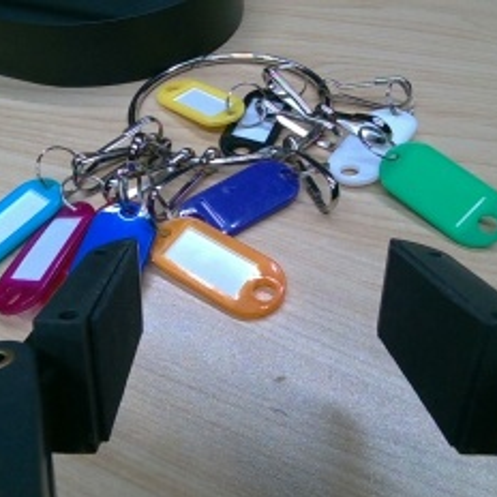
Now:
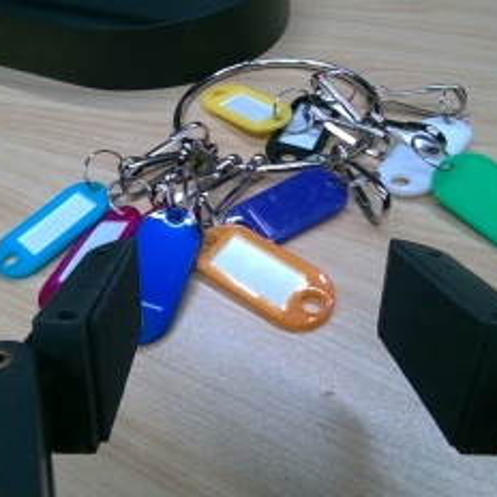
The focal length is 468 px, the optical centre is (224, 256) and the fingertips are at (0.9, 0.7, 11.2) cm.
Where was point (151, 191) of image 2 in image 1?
[104, 187]
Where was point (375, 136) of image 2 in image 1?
[325, 127]
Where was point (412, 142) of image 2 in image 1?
[359, 133]
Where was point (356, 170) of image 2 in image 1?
[307, 161]
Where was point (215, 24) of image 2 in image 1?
[167, 20]
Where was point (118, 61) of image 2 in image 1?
[71, 57]
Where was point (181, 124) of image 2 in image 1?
[135, 120]
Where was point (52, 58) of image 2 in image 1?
[3, 55]
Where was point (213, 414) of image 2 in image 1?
[168, 403]
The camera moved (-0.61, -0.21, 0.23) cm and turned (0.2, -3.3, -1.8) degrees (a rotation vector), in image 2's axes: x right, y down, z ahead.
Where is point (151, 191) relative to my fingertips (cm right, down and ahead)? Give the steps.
Same point in image 1: (104, 187)
Lens distortion: small
Corrected for the turn = (104, 187) rotated by (-0.2, 3.3, 1.8) degrees = (135, 186)
Disparity in x = 135 - 151 = -16 px
Pixels from centre = 135 - 224 = -89 px
Depth = (focal length × move right - pixels from centre × move ahead) / disparity = (468 × (-0.61) - (-89) × 0.23) / (-16) = (-285.48 - (-20.47)) / (-16) = -265.01 / (-16) = 16.6 cm
Right of the camera = (x - centre x) × depth / focal length = (151 - 224) × 16.6 / 468 = -2.6 cm
Down from the camera = (y - centre y) × depth / focal length = (191 - 256) × 16.6 / 468 = -2.3 cm
From the fingertips = (right, down, depth) - fingertips = (-2.6, -2.3, 16.6) - (0.9, 0.7, 11.2) = (-3.5, -3.0, 5.4) cm
Would the fingertips close on that exact spot? no
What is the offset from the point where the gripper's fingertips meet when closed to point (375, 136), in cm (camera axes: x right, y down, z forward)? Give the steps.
Same point in image 1: (325, 127)
Lens distortion: small
Corrected for the turn = (325, 127) rotated by (-0.2, 3.3, 1.8) degrees = (358, 131)
Disparity in x = 358 - 375 = -17 px
Pixels from centre = 358 - 224 = 134 px
Depth = (focal length × move right - pixels from centre × move ahead) / disparity = (468 × (-0.61) - 134 × 0.23) / (-17) = (-285.48 - 30.82) / (-17) = -316.3 / (-17) = 18.6 cm
Right of the camera = (x - centre x) × depth / focal length = (375 - 224) × 18.6 / 468 = 6.0 cm
Down from the camera = (y - centre y) × depth / focal length = (136 - 256) × 18.6 / 468 = -4.8 cm
From the fingertips = (right, down, depth) - fingertips = (6.0, -4.8, 18.6) - (0.9, 0.7, 11.2) = (5.1, -5.5, 7.4) cm
Would the fingertips close on that exact spot? no
